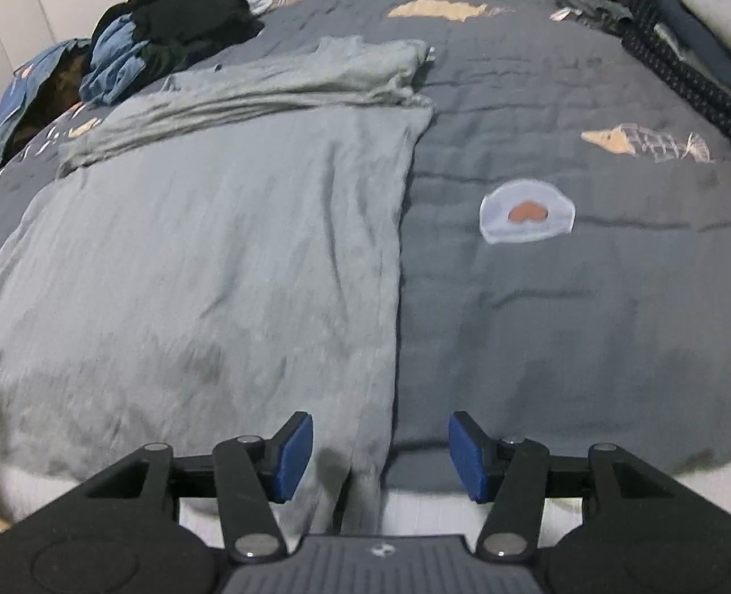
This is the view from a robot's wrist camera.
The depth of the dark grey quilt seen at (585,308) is 0.20 meters.
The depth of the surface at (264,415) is 0.18 meters.
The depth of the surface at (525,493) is 0.07 meters.
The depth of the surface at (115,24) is 0.66 meters.
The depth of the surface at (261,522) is 0.06 meters.
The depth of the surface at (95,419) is 0.20 meters.
